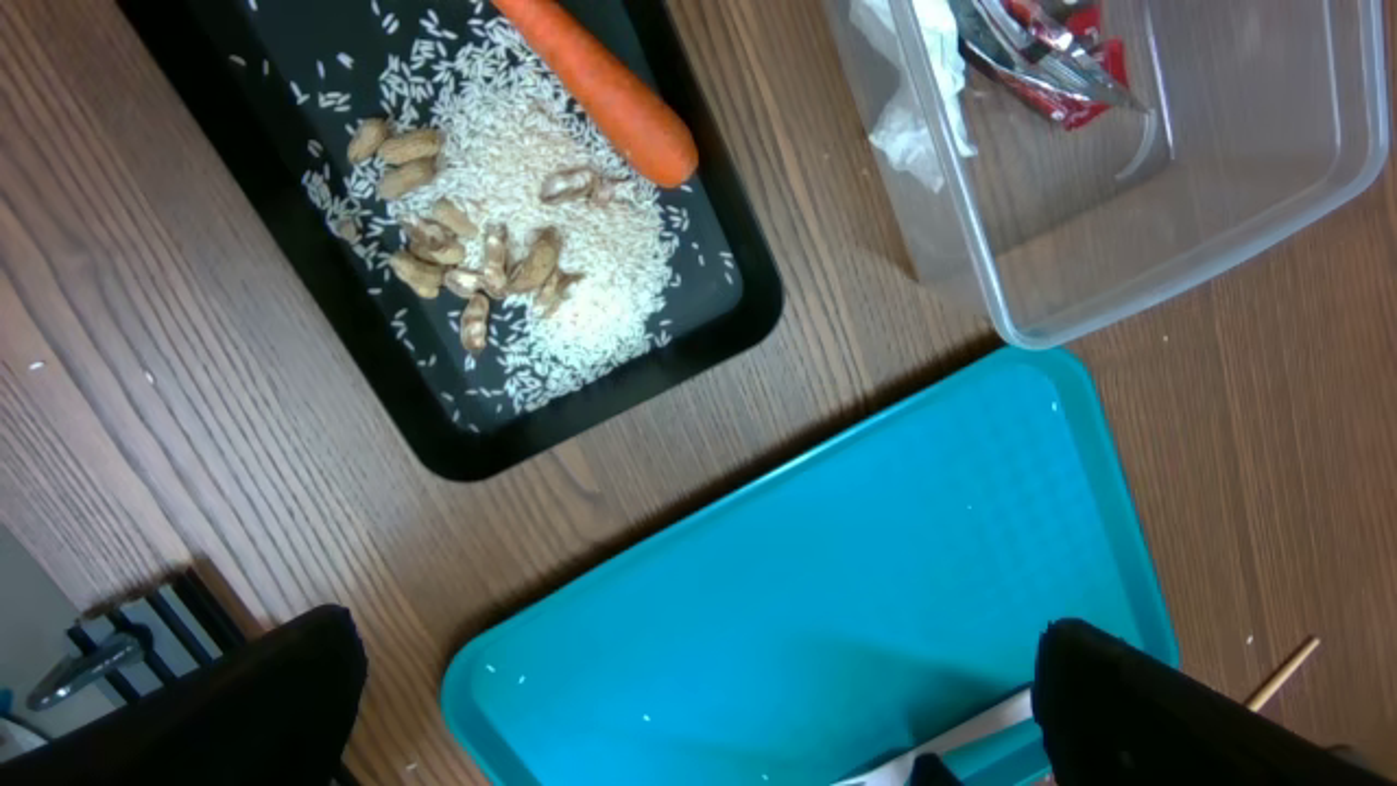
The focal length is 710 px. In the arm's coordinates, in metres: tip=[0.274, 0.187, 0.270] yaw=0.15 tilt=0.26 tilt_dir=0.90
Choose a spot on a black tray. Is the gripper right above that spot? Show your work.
Black tray: at (234, 51)
Where the gripper would land: (595, 314)
Gap right in the picture ≈ -0.147 m
Gap up in the picture ≈ 0.115 m
Picture right, in the arm's axes = (cos(yaw), sin(yaw)) = (cos(0.15), sin(0.15)) = (0.989, 0.149)
Picture up, in the arm's axes = (-sin(yaw), cos(yaw)) = (-0.149, 0.989)
Move = gap right × picture right + gap up × picture up = -0.147 × (0.989, 0.149) + 0.115 × (-0.149, 0.989) = (-0.163, 0.092) m
Target = tip + move = (0.274, 0.187) + (-0.163, 0.092) = (0.111, 0.279) m
Distance to move = √((-0.163)² + 0.092²) = 0.187 m
Lined up (within 0.02 m)? 0.187 ≥ 0.02, so no
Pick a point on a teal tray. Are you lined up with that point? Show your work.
Teal tray: at (817, 623)
Where the gripper would land: (595, 314)
Gap right in the picture ≈ 0.127 m
Gap up in the picture ≈ -0.191 m
Picture right, in the arm's axes = (cos(yaw), sin(yaw)) = (cos(0.15), sin(0.15)) = (0.989, 0.149)
Picture up, in the arm's axes = (-sin(yaw), cos(yaw)) = (-0.149, 0.989)
Move = gap right × picture right + gap up × picture up = 0.127 × (0.989, 0.149) + (-0.191) × (-0.149, 0.989) = (0.154, -0.170) m
Target = tip + move = (0.274, 0.187) + (0.154, -0.170) = (0.428, 0.017) m
Distance to move = √(0.154² + (-0.170)²) = 0.229 m
Lined up (within 0.02 m)? 0.229 ≥ 0.02, so no
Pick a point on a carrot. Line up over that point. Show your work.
Carrot: at (638, 121)
Where the gripper would land: (595, 314)
Gap right in the picture ≈ 0.021 m
Gap up in the picture ≈ 0.089 m
Picture right, in the arm's axes = (cos(yaw), sin(yaw)) = (cos(0.15), sin(0.15)) = (0.989, 0.149)
Picture up, in the arm's axes = (-sin(yaw), cos(yaw)) = (-0.149, 0.989)
Move = gap right × picture right + gap up × picture up = 0.021 × (0.989, 0.149) + 0.089 × (-0.149, 0.989) = (0.008, 0.091) m
Target = tip + move = (0.274, 0.187) + (0.008, 0.091) = (0.282, 0.278) m
Distance to move = √(0.008² + 0.091²) = 0.091 m
Lined up to begin with (within 0.02 m)? 0.091 ≥ 0.02, so no
